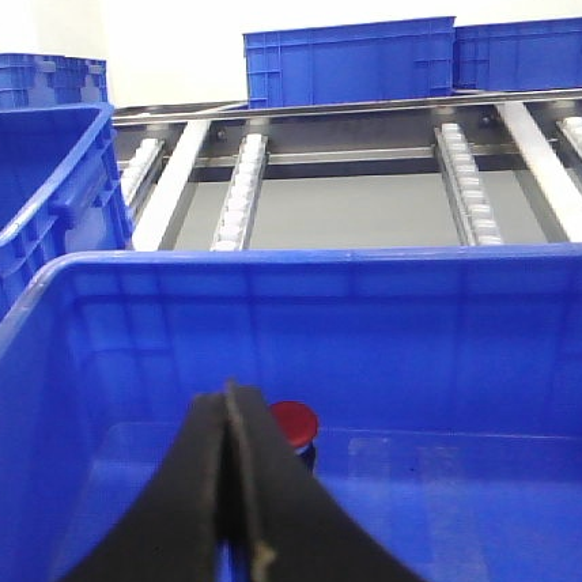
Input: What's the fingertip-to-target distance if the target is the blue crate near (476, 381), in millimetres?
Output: around 392 millimetres
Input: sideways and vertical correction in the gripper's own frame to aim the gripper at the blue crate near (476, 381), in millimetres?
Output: 180 millimetres to the right / 172 millimetres down
